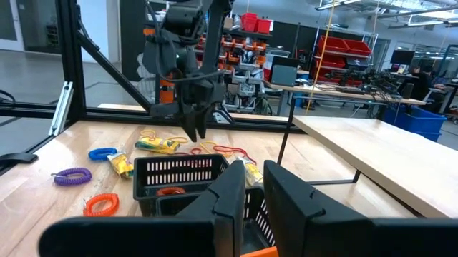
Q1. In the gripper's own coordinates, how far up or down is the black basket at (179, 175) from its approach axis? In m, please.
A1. It's 0.167 meters down.

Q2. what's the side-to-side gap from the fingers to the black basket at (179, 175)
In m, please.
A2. It's 0.102 meters to the left.

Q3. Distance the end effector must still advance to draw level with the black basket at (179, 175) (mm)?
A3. About 265 millimeters, forward only.

